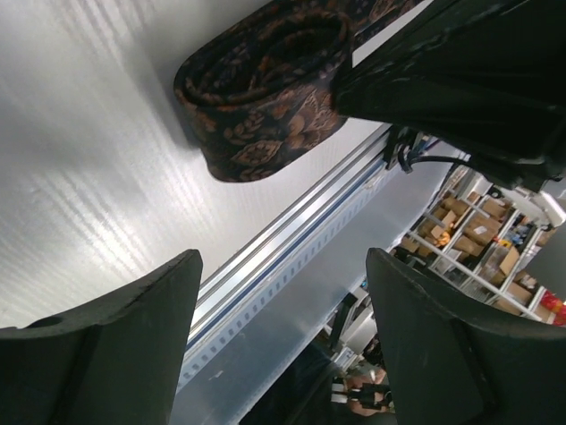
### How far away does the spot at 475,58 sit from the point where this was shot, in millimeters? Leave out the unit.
121

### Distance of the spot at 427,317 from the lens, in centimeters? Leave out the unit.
8.6

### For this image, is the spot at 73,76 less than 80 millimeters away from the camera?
No

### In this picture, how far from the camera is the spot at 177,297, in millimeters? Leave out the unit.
120

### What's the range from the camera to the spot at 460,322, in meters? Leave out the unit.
0.072

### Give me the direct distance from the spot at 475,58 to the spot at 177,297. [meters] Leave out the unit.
0.133

